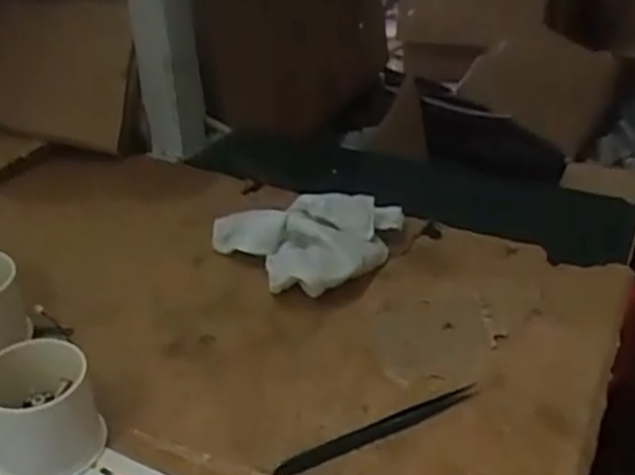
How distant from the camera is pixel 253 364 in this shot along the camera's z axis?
433 millimetres

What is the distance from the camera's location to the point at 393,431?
376 millimetres

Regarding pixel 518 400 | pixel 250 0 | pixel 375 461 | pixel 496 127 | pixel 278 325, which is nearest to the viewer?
pixel 375 461

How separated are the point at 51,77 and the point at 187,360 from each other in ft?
1.250

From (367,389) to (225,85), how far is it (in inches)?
30.97

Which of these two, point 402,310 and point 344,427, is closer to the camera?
point 344,427

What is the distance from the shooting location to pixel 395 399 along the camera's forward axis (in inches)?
15.96

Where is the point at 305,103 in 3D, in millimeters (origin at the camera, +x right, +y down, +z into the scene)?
(-19, -203, 1087)

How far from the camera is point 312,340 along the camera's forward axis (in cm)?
44.8

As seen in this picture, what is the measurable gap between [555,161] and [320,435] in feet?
3.351

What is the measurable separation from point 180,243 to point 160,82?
0.662 feet

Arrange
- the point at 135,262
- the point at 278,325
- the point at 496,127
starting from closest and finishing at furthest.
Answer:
the point at 278,325 < the point at 135,262 < the point at 496,127

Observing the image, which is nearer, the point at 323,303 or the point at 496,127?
the point at 323,303

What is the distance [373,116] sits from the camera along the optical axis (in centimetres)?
114.5

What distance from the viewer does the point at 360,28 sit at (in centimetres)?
92.1

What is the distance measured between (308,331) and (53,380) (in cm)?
15.4

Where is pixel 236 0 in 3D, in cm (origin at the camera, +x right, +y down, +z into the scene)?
(-10.6, -31.2, 94.8)

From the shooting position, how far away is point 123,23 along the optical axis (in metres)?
0.633

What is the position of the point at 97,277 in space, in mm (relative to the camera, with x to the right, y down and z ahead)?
(-152, 27, 496)

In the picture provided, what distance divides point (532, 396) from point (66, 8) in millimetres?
506

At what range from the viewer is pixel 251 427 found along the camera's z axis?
1.267 ft

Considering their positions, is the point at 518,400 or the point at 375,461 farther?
the point at 518,400

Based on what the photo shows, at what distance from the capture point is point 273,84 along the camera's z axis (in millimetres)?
1069
